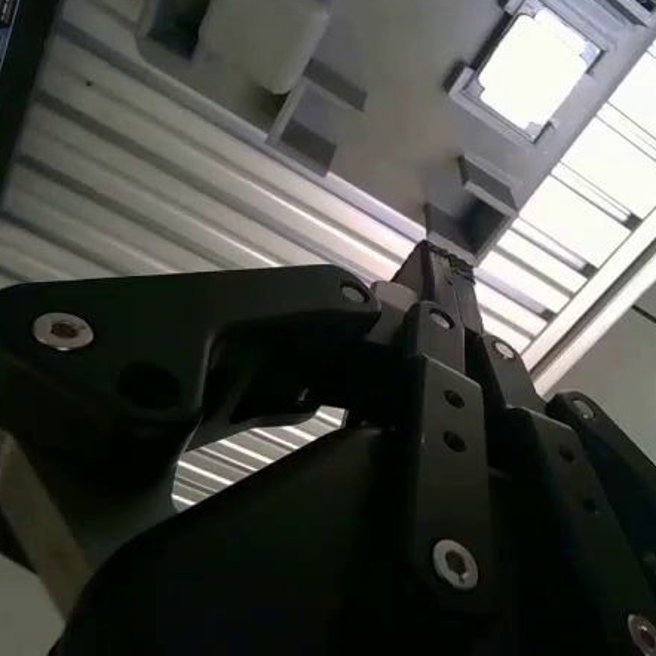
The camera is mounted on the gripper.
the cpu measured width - 0.043 m
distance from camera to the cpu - 0.284 m
